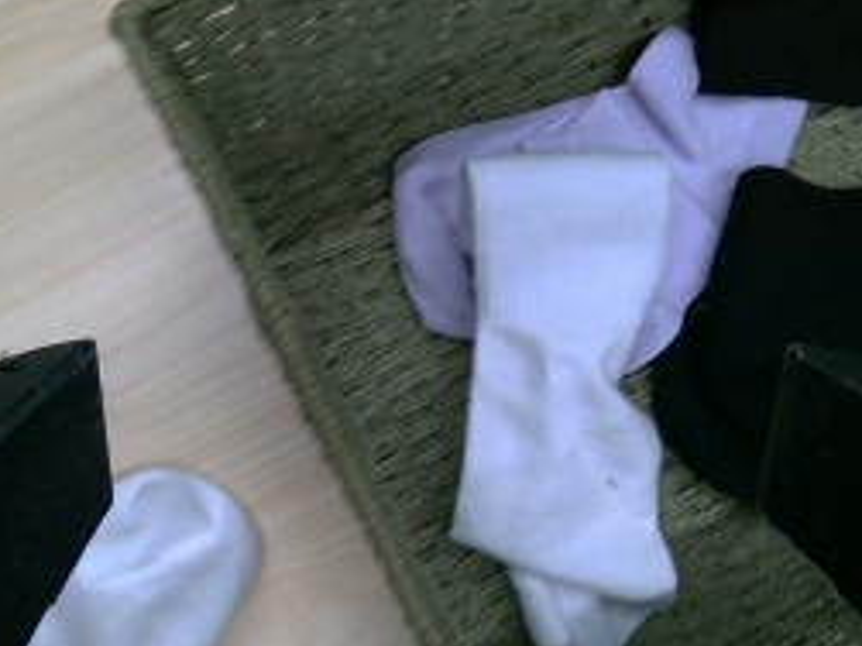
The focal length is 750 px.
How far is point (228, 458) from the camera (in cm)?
29.3
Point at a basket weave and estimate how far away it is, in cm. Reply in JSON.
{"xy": [310, 60], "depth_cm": 24.3}
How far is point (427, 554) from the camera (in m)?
0.285
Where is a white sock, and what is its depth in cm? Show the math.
Position in the image: (568, 211)
Edge pixels: (470, 420), (645, 417)
Size in the image = √((645 - 470)² + (420 - 417)²) = 175 px
Real size ≈ 6.1 cm
Depth = focal length × real size / size in the image = 750 × 6.1 / 175 = 26.1 cm
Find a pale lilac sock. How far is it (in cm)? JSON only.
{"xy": [719, 135], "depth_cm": 28.9}
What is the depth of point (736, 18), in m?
0.284
